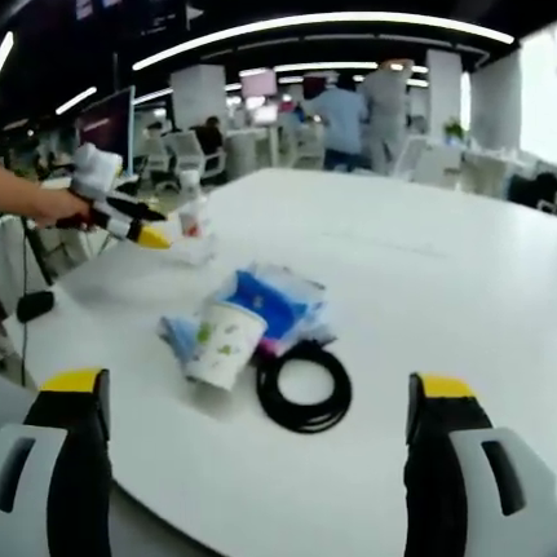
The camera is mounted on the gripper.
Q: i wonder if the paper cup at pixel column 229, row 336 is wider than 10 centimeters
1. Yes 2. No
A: 2
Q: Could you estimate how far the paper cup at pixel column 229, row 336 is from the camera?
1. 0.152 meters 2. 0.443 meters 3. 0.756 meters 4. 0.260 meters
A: 4
